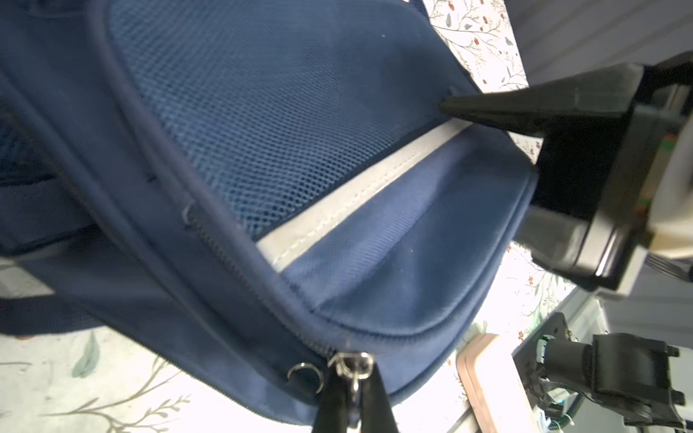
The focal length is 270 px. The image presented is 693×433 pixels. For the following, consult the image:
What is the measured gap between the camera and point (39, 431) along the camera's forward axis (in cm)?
15.6

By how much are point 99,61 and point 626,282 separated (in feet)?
0.687

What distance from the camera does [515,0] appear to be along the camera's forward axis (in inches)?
24.50

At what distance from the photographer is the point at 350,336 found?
0.078 m

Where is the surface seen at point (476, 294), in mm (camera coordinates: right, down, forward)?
(50, 28, 102)

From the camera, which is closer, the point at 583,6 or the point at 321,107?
the point at 321,107

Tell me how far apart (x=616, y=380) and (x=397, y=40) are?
17.32 inches

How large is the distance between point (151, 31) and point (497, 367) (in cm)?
41.6

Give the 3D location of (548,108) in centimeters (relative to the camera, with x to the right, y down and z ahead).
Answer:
(9.2, -4.6, 12.0)

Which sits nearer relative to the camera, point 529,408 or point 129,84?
point 129,84

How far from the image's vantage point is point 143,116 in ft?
0.235

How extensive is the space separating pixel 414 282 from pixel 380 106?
83mm

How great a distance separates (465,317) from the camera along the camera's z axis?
101 millimetres

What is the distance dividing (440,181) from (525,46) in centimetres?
71.0

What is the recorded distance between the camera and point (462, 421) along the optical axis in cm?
32.0

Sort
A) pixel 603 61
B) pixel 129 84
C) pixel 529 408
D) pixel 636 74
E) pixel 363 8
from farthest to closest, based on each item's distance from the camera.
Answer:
pixel 603 61 > pixel 529 408 > pixel 363 8 > pixel 636 74 > pixel 129 84

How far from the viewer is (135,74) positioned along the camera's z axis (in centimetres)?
7.5

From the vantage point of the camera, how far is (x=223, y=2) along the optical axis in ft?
0.341

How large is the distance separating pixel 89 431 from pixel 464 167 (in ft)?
0.885

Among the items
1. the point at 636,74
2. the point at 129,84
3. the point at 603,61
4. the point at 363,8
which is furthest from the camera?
the point at 603,61

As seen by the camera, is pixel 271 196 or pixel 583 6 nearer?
pixel 271 196

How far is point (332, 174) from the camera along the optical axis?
0.097 m

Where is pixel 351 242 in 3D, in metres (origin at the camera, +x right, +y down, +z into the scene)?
(0.002, 0.008, 0.090)
